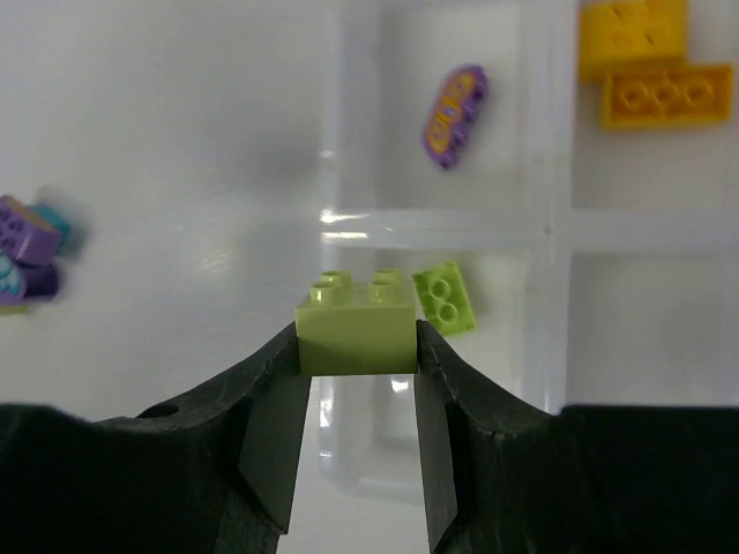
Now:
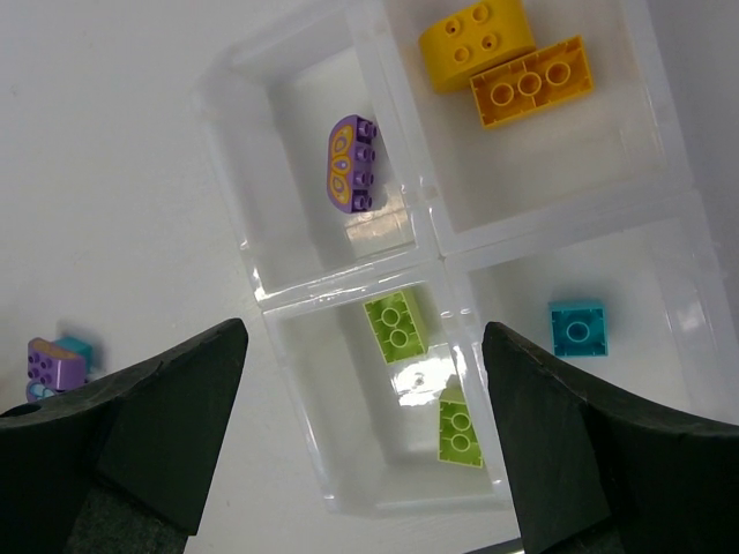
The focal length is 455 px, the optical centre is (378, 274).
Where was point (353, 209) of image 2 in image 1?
[442, 161]
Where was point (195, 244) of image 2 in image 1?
[239, 149]
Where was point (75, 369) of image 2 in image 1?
[47, 243]
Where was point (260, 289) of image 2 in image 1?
[329, 206]
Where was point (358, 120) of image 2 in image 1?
[479, 73]
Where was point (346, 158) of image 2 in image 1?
[457, 107]
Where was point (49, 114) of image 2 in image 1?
out of view
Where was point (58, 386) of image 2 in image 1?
[19, 255]
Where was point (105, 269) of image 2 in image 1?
[120, 145]
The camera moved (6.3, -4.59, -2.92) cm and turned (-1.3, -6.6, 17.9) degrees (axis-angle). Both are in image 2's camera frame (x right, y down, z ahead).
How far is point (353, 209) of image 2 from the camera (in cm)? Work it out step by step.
Match in image 1: (442, 161)
Lens distortion: small
Without the rotation = (442, 161) rotated by (1.3, 6.6, -17.9) degrees = (455, 125)
Disparity in x = 455 − 353 = 102 px
Pixels from centre = 455 − 378 = 77 px
Depth = (focal length × move right − pixels from centre × move ahead) / disparity = (455 × 6.3 − 77 × (-2.92)) / 102 = (2866.5 − (-224.84)) / 102 = 3091.34 / 102 = 30.3 cm
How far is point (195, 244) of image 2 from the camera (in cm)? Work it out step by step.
Match in image 1: (239, 149)
Lens distortion: small
Without the rotation = (239, 149) rotated by (1.3, 6.6, -17.9) degrees = (261, 182)
Disparity in x = 261 − 195 = 66 px
Pixels from centre = 261 − 378 = -117 px
Depth = (focal length × move right − pixels from centre × move ahead) / disparity = (455 × 6.3 − (-117) × (-2.92)) / 66 = (2866.5 − 341.64) / 66 = 2524.86 / 66 = 38.3 cm
